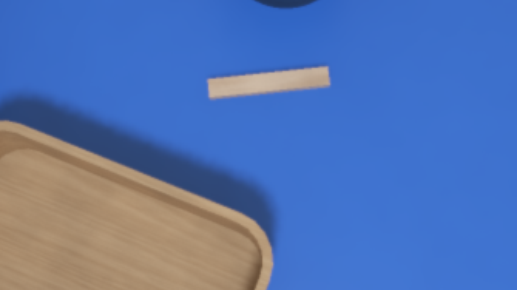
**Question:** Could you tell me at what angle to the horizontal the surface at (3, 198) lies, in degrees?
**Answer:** 0°.

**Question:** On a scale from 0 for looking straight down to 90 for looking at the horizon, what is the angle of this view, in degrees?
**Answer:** 11°.

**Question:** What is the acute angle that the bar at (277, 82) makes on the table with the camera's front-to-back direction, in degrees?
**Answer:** 83°.

